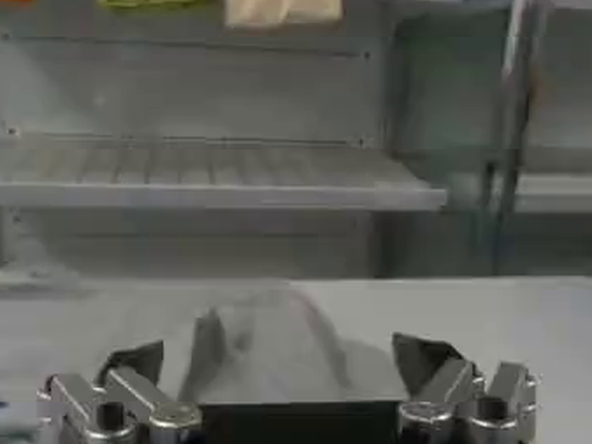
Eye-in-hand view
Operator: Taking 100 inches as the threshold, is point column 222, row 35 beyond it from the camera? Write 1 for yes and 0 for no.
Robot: 0
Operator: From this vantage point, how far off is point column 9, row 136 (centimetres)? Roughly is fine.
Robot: Roughly 126 centimetres from the viewpoint.
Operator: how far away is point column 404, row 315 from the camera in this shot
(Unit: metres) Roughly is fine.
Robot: I'd say 0.44 metres.
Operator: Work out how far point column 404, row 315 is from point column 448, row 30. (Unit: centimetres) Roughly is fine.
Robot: Around 81 centimetres, point to point.
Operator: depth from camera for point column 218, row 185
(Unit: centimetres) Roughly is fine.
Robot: About 101 centimetres.
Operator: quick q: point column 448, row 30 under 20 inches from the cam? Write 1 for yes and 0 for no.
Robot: 0
